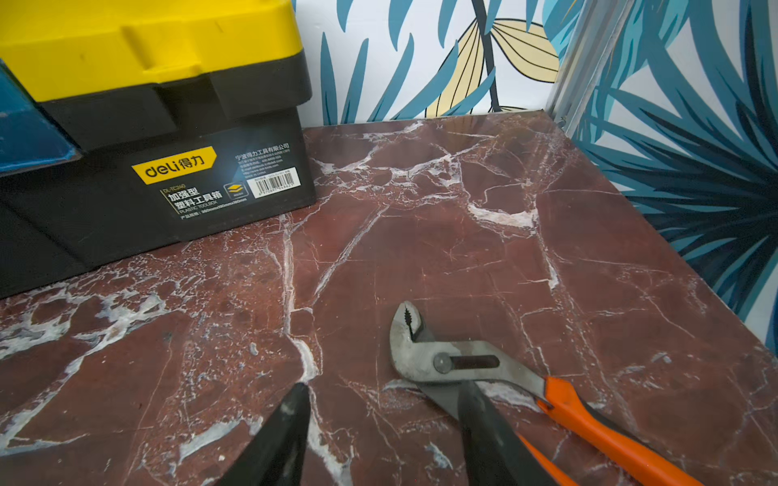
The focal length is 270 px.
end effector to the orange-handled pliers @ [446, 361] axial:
5.6 centimeters
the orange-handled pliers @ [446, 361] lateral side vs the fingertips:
right
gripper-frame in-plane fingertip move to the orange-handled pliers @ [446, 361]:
3.8 centimeters right and 4.9 centimeters down
